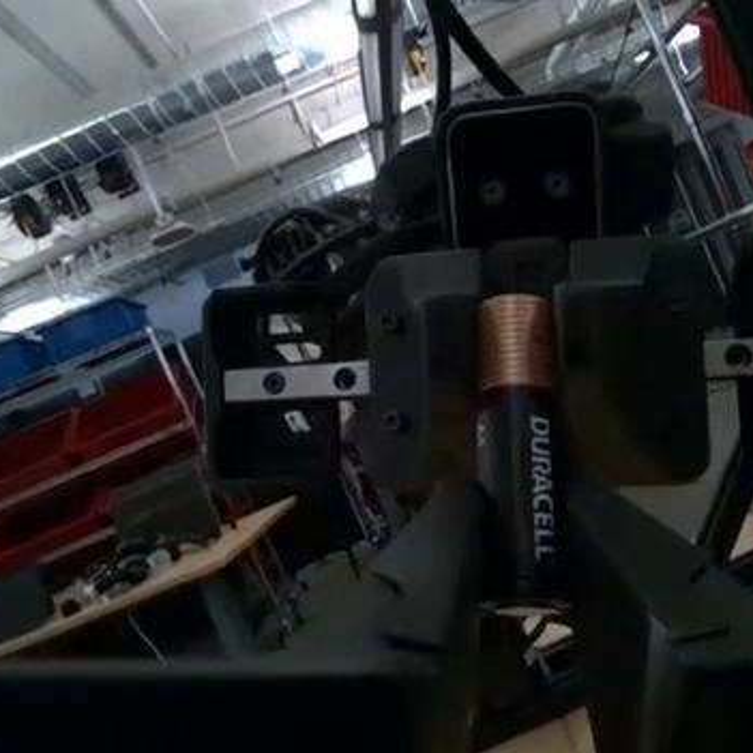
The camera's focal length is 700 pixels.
breadth of the copper-topped battery near (x=513, y=318) (mm): 12
